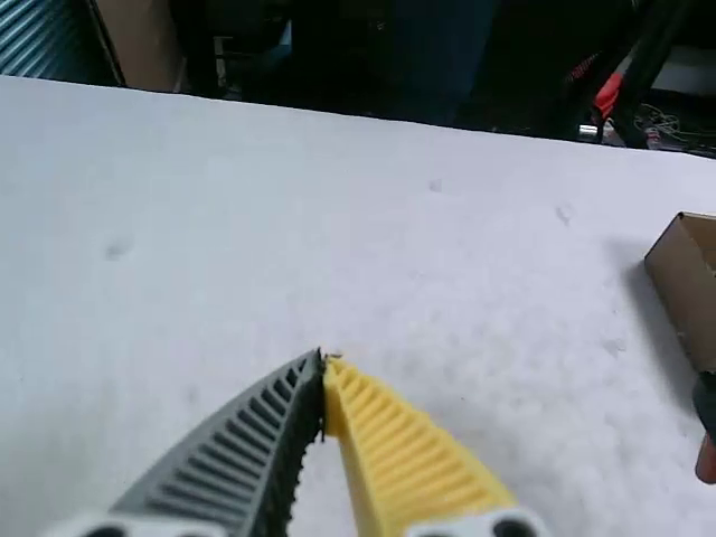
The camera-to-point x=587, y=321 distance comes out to 0.331m.
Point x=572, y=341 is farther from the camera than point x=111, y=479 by 0.090m.
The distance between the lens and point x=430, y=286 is 0.329m.
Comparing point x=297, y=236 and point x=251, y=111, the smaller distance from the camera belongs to point x=297, y=236.
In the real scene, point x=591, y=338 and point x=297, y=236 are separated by 0.199m, point to point.
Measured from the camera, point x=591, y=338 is 0.323m away.
